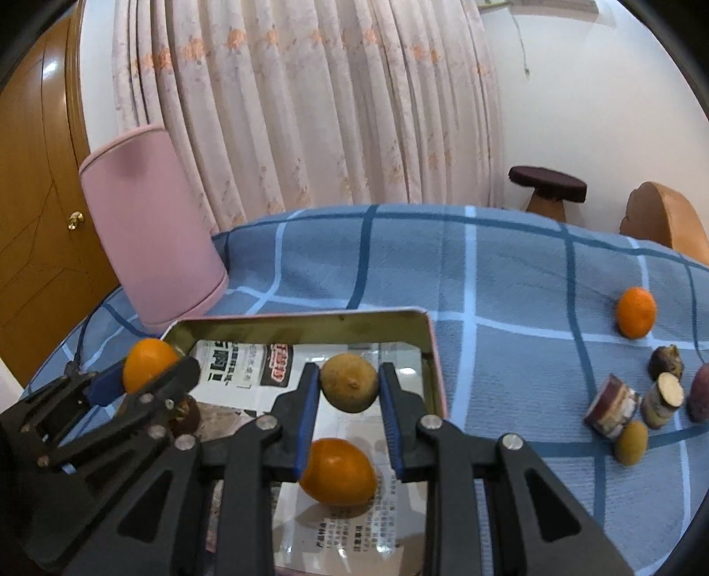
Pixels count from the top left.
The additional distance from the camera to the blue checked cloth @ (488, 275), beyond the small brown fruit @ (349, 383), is 11 centimeters.
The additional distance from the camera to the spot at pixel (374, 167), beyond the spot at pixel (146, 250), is 96 centimeters.
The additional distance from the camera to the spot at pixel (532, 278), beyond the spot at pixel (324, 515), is 9 centimeters.
